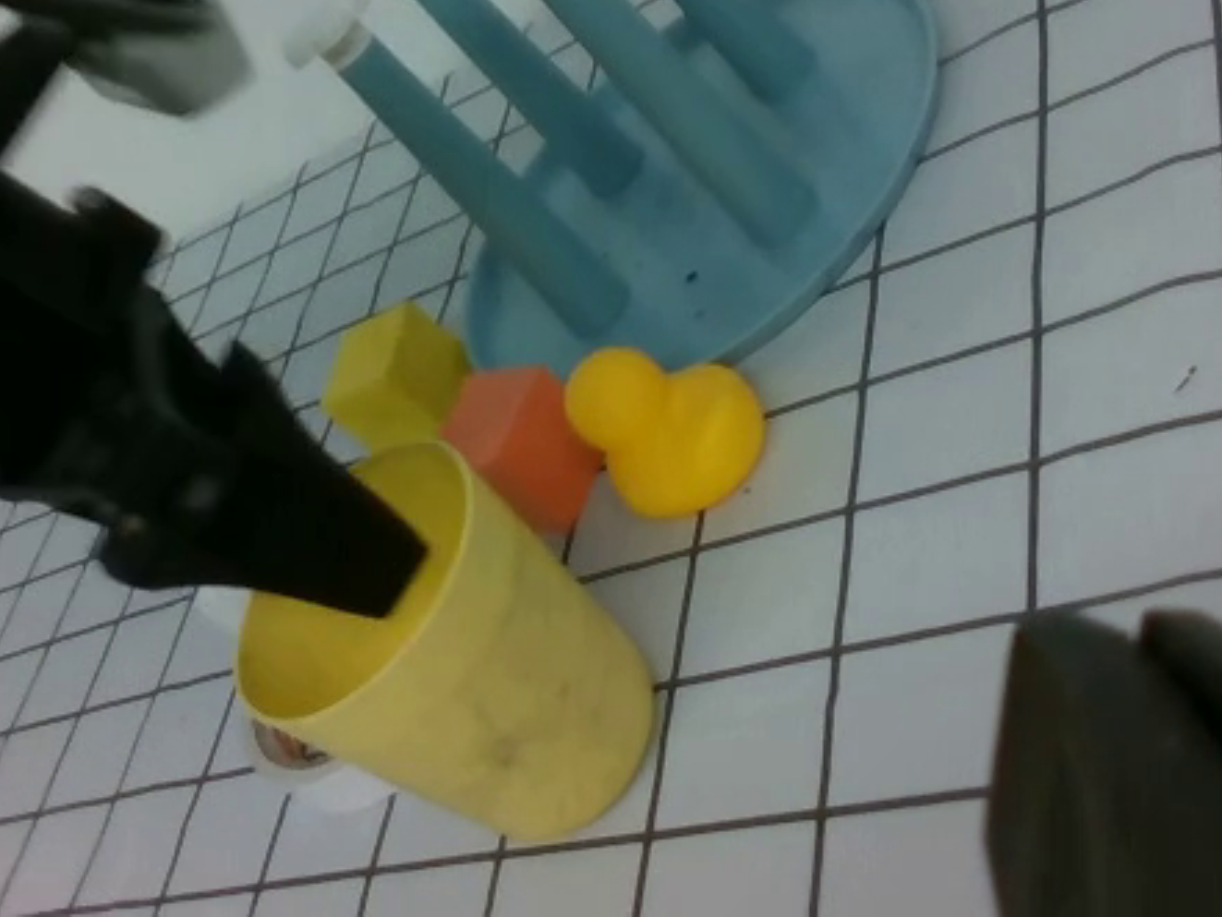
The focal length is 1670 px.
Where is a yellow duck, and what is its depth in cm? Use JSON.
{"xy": [677, 439], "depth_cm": 37.8}
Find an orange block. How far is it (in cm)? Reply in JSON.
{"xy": [505, 425], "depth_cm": 40.2}
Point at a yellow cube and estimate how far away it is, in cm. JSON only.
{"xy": [400, 369], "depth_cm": 45.8}
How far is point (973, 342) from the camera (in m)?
0.359
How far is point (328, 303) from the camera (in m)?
0.566
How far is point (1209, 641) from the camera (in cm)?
10.7
